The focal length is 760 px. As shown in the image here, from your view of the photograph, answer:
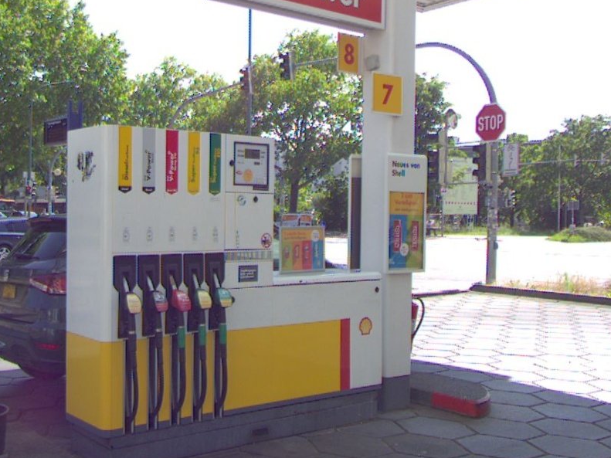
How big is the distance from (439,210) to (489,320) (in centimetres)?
6648

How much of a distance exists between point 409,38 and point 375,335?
223 cm

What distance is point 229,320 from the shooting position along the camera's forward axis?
481cm

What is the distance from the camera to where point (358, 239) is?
616 cm

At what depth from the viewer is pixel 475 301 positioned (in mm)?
13516

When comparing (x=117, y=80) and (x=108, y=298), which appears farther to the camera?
(x=117, y=80)

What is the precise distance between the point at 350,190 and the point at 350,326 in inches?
43.8

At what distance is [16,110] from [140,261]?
50.7 m

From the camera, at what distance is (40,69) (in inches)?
2346

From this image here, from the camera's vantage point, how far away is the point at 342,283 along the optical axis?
219 inches

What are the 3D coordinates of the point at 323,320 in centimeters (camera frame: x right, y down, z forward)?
(10, 61, 542)

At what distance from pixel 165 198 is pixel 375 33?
7.95ft

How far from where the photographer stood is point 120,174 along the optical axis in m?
4.25

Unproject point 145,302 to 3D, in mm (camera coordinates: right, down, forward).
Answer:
(-913, 404, 4272)

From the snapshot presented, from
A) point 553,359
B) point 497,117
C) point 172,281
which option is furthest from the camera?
point 497,117

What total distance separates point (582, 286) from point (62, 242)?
12.0 m

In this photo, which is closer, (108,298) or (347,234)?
(108,298)

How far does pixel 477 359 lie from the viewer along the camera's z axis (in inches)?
318

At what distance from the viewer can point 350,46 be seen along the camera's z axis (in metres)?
6.17

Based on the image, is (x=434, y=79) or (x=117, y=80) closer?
(x=117, y=80)

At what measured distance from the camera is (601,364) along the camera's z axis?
808cm

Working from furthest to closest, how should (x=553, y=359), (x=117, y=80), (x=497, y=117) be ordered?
(x=117, y=80), (x=497, y=117), (x=553, y=359)

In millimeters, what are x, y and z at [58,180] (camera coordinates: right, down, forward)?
(-1442, -273, 4270)
